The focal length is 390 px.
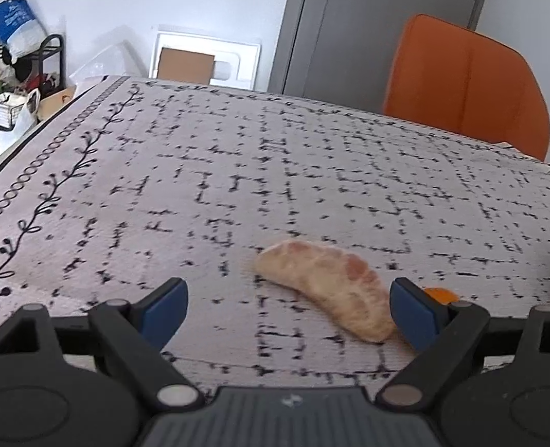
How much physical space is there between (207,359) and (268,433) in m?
0.130

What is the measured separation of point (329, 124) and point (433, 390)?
15.71 inches

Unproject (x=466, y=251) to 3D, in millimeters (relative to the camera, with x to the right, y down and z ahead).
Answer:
(154, 25, 282)

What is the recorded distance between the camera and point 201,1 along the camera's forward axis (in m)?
1.398

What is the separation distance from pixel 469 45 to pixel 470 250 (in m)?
0.659

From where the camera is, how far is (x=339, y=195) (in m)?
0.305

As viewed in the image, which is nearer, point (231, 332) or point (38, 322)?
point (38, 322)

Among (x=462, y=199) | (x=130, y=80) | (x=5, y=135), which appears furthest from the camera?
(x=5, y=135)

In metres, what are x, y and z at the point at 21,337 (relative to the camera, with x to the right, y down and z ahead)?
(-0.065, 0.030, 0.079)

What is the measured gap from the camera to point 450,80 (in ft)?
2.314

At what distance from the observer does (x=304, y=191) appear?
0.986ft

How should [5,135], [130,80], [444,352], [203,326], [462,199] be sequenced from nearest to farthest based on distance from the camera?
[444,352] → [203,326] → [462,199] → [130,80] → [5,135]

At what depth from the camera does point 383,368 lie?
0.189m

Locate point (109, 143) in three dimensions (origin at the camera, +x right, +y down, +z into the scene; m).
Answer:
(-0.145, -0.067, 0.307)

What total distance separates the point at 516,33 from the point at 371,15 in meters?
0.632

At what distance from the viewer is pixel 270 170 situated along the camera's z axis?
320 mm

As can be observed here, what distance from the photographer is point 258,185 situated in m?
0.296

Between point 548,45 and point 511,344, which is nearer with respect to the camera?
point 511,344

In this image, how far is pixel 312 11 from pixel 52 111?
3.856 feet

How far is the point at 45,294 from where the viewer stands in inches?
6.90

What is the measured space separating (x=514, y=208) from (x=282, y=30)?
1.397 m

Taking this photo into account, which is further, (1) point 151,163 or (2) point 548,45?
(2) point 548,45

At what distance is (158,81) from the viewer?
0.446m
